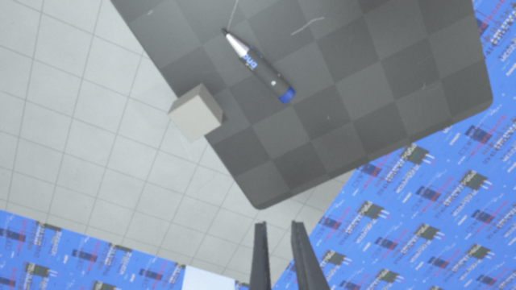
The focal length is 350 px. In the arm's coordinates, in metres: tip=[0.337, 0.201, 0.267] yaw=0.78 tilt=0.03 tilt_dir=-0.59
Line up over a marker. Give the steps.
Marker: pixel (260, 68)
Where the gripper would land: (257, 64)
Error right in the picture ≈ 0.003 m
Error up in the picture ≈ -0.004 m
Picture right, in the arm's axes = (cos(yaw), sin(yaw)) = (cos(0.78), sin(0.78)) = (0.711, 0.703)
Picture up, in the arm's axes = (-sin(yaw), cos(yaw)) = (-0.703, 0.711)
Move = error right * picture right + error up * picture up = 0.003 * (0.711, 0.703) + (-0.004) * (-0.703, 0.711) = (0.005, -0.001) m
New position = tip + move = (0.337, 0.201) + (0.005, -0.001) = (0.342, 0.200) m
Distance to move = sqrt(0.005^2 + (-0.001)^2) = 0.005 m
Lined up before the move (within 0.02 m)? 0.005 < 0.02, so yes
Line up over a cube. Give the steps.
Cube: pixel (196, 113)
Where the gripper would land: (257, 64)
Error right in the picture ≈ -0.061 m
Error up in the picture ≈ -0.042 m
Picture right, in the arm's axes = (cos(yaw), sin(yaw)) = (cos(0.78), sin(0.78)) = (0.711, 0.703)
Picture up, in the arm's axes = (-sin(yaw), cos(yaw)) = (-0.703, 0.711)
Move = error right * picture right + error up * picture up = -0.061 * (0.711, 0.703) + (-0.042) * (-0.703, 0.711) = (-0.014, -0.073) m
New position = tip + move = (0.337, 0.201) + (-0.014, -0.073) = (0.323, 0.128) m
Distance to move = sqrt((-0.014)^2 + (-0.073)^2) = 0.074 m
Lined up before the move (within 0.02 m)? 0.074 >= 0.02, so no
